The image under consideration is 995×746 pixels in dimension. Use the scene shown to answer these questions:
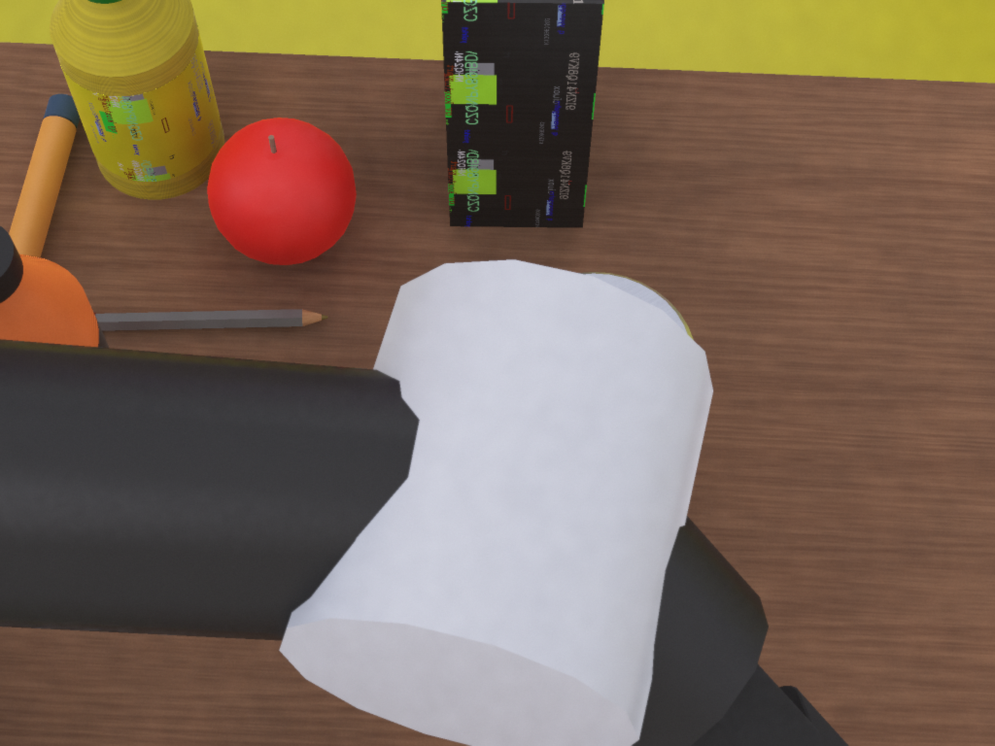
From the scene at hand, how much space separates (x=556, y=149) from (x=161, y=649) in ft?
0.901

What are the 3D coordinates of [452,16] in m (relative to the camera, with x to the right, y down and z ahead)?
(-0.018, -0.141, 0.612)

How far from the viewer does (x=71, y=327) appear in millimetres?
581

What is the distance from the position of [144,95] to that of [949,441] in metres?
0.389

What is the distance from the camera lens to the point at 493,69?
2.102 ft

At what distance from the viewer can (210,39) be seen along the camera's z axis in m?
1.603

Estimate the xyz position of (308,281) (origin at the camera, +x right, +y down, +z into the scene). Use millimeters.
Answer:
(-89, -43, 729)

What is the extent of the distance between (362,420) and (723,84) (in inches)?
17.74

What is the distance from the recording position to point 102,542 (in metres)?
0.374

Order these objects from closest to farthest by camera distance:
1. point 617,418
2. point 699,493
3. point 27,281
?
point 617,418, point 27,281, point 699,493

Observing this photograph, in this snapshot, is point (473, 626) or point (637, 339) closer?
point (473, 626)

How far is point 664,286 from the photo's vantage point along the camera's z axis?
729 millimetres

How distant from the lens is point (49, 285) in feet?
1.891

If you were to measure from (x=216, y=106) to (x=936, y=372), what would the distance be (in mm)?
360

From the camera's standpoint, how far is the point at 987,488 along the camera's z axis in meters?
0.680

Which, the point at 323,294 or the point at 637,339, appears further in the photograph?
the point at 323,294

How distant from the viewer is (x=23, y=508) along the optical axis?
36.9 cm
